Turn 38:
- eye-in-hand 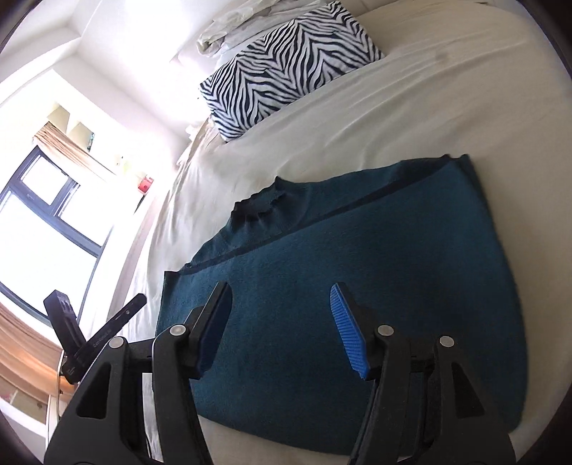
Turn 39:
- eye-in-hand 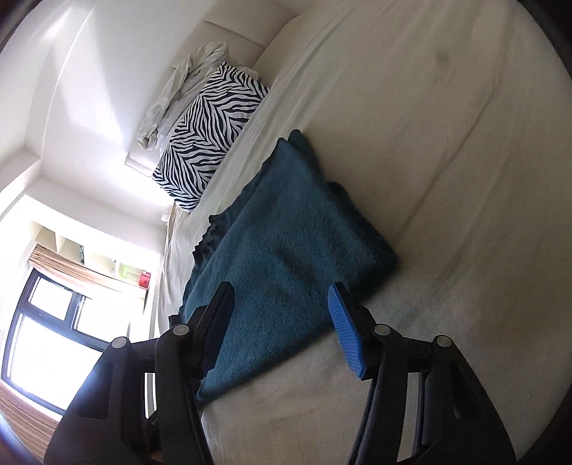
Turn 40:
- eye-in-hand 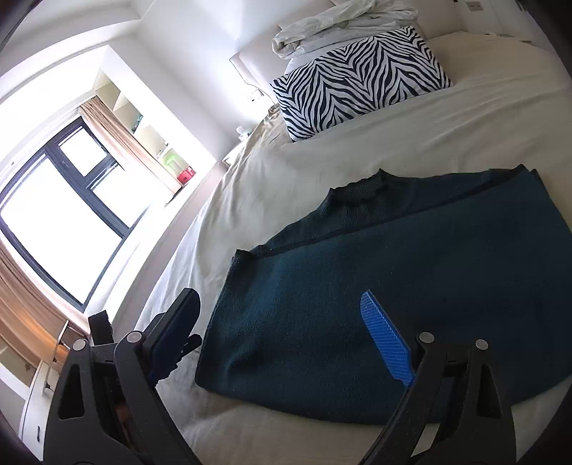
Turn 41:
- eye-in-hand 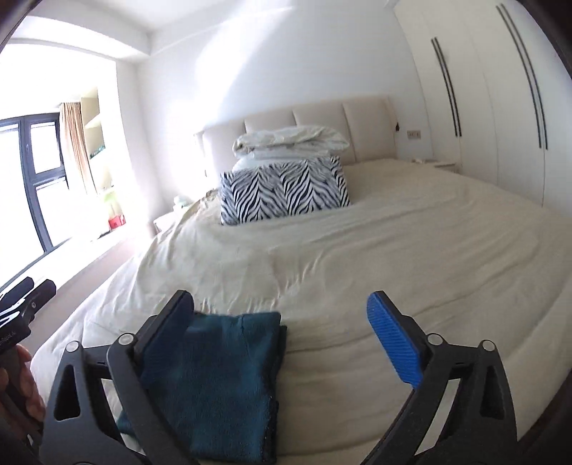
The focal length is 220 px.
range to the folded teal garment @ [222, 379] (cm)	25.4
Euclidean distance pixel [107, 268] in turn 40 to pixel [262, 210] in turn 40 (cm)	241.7
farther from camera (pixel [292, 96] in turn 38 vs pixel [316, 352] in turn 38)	pixel [292, 96] in turn 38
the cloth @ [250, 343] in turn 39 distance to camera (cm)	20.2
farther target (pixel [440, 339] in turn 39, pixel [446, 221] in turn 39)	pixel [446, 221] in turn 39
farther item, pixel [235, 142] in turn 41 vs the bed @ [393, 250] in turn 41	pixel [235, 142] in turn 41
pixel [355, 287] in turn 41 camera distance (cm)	44.9
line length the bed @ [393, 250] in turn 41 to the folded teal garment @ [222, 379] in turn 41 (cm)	49.6
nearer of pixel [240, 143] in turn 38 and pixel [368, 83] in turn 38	pixel [368, 83] in turn 38
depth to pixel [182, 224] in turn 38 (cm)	53.6
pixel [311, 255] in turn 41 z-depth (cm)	61.6
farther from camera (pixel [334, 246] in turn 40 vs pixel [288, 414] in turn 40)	pixel [334, 246] in turn 40
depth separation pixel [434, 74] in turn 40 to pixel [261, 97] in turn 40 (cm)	132.4
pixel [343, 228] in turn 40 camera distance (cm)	30.5
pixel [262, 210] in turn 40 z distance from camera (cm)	51.7
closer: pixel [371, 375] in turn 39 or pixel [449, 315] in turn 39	pixel [371, 375] in turn 39
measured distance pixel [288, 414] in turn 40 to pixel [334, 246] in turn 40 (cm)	21.6
